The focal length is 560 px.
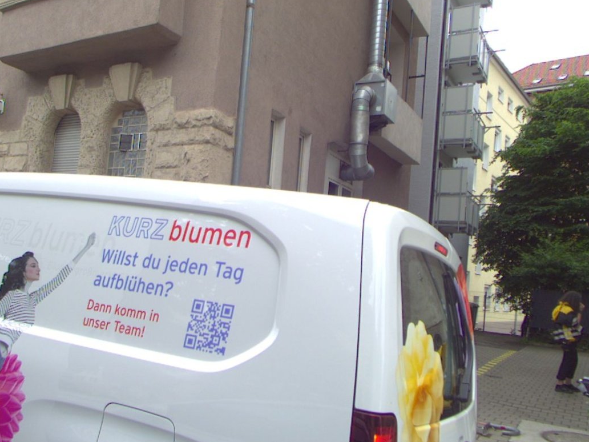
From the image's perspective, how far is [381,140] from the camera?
12556mm

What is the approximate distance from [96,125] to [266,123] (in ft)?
8.82

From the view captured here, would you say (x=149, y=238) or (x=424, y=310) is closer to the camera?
(x=424, y=310)

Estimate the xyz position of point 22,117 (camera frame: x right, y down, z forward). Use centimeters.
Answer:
(-478, -174, 962)

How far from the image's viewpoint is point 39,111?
31.0 feet

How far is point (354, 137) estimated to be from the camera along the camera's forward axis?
439 inches

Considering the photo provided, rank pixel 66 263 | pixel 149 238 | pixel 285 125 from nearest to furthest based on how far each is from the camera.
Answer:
pixel 149 238
pixel 66 263
pixel 285 125

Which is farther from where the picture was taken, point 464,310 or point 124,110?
point 124,110

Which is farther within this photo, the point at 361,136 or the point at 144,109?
the point at 361,136

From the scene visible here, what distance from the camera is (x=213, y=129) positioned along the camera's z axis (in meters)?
7.63

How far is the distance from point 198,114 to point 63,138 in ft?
10.7

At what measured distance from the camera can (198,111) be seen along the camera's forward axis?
7.75 metres

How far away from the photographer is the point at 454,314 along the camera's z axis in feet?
6.97

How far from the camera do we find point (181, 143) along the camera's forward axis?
781cm

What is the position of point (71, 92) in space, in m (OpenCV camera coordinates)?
(-3.67, -2.03, 9.06)

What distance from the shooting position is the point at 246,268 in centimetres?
168

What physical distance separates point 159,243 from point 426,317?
887 millimetres

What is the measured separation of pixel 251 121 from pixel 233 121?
1.85ft

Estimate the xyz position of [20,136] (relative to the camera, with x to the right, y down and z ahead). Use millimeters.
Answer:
(-4842, -1424, 9631)

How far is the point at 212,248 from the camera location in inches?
69.1

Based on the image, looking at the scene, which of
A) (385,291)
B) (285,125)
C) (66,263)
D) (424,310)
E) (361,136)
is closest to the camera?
(385,291)

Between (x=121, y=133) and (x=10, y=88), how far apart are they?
112 inches

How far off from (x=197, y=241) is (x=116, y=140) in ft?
24.8
